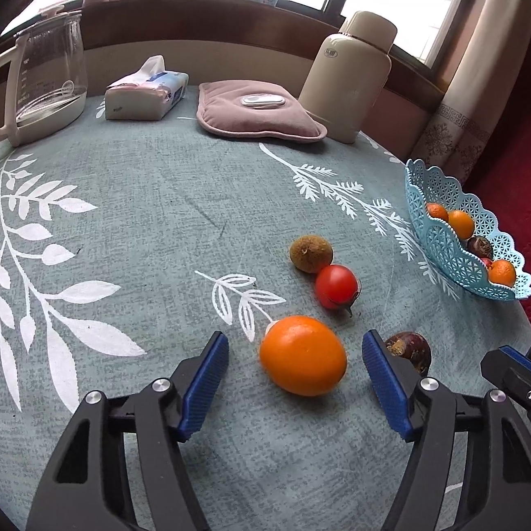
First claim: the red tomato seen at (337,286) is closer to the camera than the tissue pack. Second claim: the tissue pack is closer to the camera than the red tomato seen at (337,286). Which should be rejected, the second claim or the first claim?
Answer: The second claim.
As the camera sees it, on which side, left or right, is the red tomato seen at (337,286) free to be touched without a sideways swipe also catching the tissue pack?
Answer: Right.
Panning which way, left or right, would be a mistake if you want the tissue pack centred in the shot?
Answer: Right.
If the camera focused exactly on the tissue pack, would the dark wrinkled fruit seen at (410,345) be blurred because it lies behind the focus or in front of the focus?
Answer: In front of the focus.
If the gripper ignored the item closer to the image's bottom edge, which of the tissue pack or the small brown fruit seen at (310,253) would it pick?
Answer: The tissue pack.
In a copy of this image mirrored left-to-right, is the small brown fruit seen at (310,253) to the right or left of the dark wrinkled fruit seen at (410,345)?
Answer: Right.
